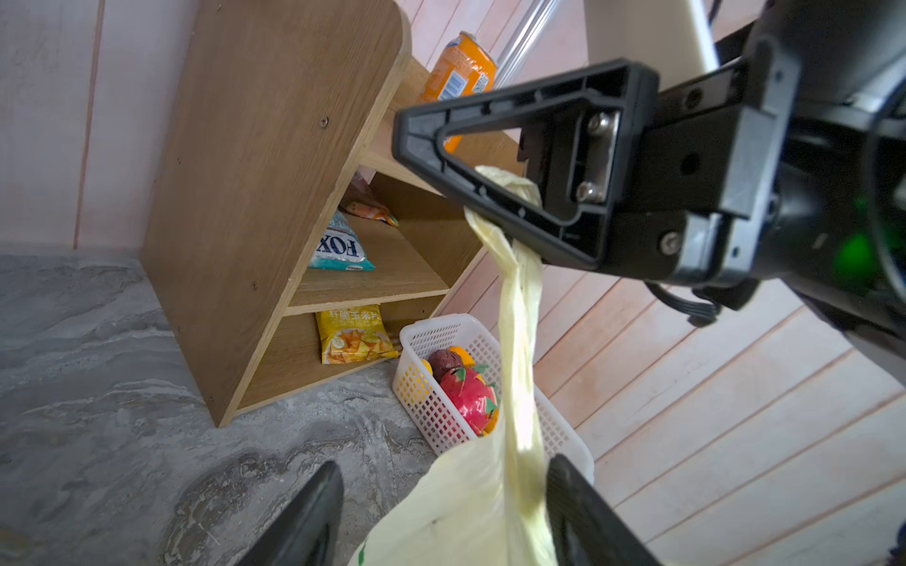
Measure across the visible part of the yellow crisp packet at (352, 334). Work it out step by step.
True size ≈ 11.1 cm
Endpoints: (320, 338), (385, 331)
Size in pixels = √((385 − 320)² + (338 − 331)²) = 65 px
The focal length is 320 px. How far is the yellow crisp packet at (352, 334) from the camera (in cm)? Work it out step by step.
Depth = focal length × true size ÷ size in pixels = 320 × 11.1 ÷ 65 = 54.6 cm
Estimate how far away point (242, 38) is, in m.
0.28
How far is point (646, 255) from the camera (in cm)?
9.9
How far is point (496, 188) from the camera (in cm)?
10.8
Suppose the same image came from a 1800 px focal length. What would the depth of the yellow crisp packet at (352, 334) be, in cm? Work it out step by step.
Depth = focal length × true size ÷ size in pixels = 1800 × 11.1 ÷ 65 = 307.4 cm
